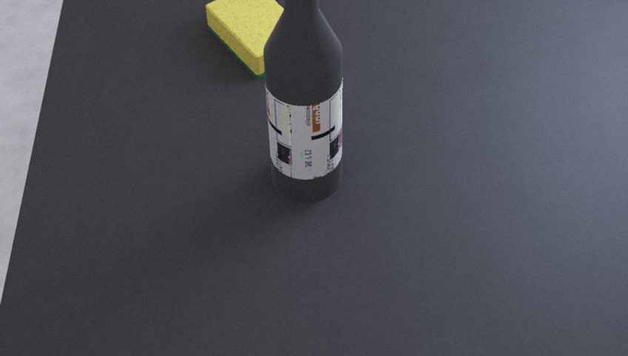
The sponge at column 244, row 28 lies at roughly 1.24 m from the camera.
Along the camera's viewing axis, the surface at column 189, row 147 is 1.17 m out.
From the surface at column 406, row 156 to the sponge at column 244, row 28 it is 0.25 m.
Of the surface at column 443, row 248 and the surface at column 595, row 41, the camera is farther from the surface at column 595, row 41.
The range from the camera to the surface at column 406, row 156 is 1.16 m.
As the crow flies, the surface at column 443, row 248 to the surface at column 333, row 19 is 0.37 m.
